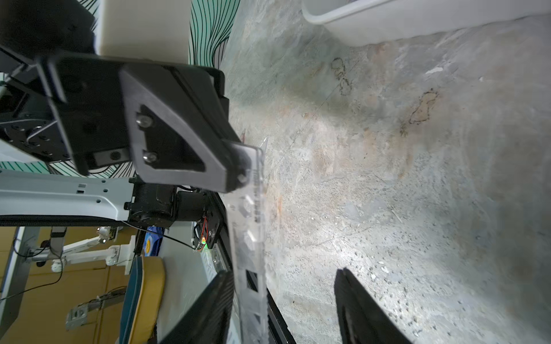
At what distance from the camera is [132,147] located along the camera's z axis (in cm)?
12.4

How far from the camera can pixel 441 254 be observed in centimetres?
13.5

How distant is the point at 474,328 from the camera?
119 mm

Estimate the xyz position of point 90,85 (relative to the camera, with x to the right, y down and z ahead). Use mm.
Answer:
(-103, -43, 105)

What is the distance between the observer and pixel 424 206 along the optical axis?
0.14 m

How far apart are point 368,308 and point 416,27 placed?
197 mm

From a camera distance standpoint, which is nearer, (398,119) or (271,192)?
(398,119)

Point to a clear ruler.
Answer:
(252, 235)

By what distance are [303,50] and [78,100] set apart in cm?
25.0

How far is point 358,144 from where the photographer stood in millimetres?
191

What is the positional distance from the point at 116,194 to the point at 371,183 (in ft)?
1.35

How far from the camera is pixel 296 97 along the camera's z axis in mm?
269

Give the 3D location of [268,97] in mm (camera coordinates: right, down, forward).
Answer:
(-20, -112, 321)

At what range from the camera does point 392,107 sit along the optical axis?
172 millimetres

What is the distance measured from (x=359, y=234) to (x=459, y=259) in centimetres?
6.8

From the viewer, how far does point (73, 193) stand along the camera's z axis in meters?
0.31

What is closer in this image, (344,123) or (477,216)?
(477,216)
